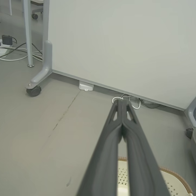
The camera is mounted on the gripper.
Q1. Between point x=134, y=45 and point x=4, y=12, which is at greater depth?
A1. point x=4, y=12

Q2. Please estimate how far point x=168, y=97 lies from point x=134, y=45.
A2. 40.0 cm

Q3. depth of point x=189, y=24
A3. 53.5 cm

